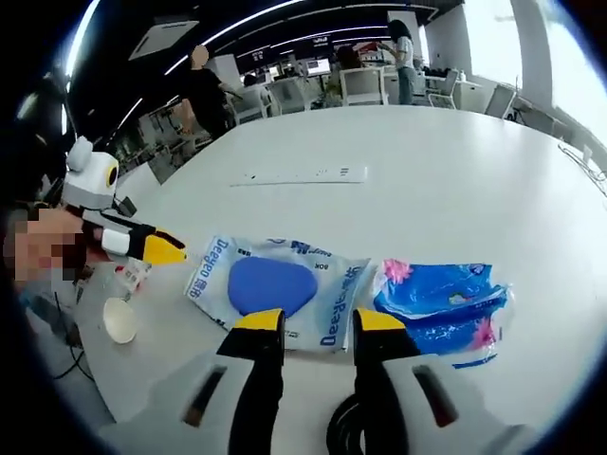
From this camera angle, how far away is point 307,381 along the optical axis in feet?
0.43

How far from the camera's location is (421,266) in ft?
0.61

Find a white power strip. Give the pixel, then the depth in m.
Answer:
(302, 175), 0.378 m

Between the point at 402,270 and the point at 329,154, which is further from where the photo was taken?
the point at 329,154

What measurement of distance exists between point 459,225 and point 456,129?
0.43m

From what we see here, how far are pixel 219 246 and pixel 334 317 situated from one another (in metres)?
0.18

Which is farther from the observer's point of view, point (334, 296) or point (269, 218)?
point (269, 218)

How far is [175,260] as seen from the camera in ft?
0.59

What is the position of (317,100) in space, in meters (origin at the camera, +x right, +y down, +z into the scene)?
(0.031, -1.435, 2.055)

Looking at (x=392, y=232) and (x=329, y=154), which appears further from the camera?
(x=329, y=154)

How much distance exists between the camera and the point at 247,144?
634 millimetres

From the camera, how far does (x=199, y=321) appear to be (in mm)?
192

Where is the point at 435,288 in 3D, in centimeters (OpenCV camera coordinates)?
(11.6, 6.5, 15.9)

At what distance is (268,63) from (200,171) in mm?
3315

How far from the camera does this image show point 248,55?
7.978 ft

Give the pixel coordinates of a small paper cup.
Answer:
(120,320)

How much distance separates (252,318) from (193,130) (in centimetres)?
341.8

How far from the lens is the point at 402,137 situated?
16.87 inches

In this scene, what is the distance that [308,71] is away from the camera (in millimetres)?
2586
